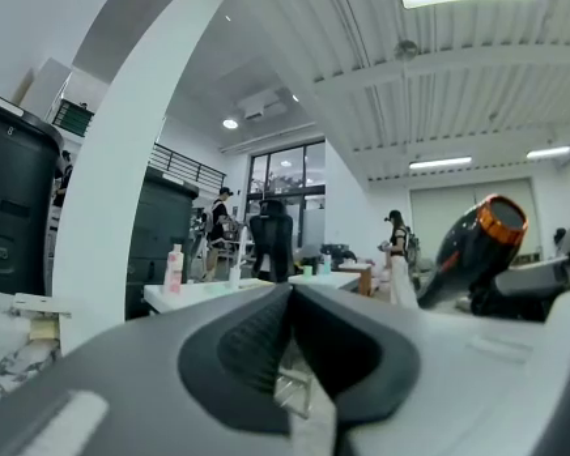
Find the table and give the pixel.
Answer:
(218, 294)

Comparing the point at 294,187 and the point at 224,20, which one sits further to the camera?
the point at 294,187

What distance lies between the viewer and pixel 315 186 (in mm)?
5865

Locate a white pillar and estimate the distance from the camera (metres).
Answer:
(119, 208), 0.491 metres

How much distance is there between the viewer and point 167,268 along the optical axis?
0.77 m

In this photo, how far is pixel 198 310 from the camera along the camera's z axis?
82mm

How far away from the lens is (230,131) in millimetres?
6348

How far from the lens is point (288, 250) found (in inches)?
70.67

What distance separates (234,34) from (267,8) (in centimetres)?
319.6

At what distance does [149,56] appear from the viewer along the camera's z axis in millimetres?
456

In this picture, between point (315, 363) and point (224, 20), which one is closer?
point (315, 363)

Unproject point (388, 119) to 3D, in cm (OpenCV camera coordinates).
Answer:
(156.0, -154.9, 241.3)

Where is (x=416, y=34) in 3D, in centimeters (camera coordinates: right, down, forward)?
(124.7, -171.3, 105.8)

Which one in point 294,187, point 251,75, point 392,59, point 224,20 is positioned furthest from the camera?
point 294,187

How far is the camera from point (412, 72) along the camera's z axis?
4.434ft

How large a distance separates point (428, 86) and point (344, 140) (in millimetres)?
1468

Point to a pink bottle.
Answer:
[174, 271]

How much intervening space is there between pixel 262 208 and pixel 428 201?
4720 mm

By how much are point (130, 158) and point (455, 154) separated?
4577 mm

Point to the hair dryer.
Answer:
(477, 247)

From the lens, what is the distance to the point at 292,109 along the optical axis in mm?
5104
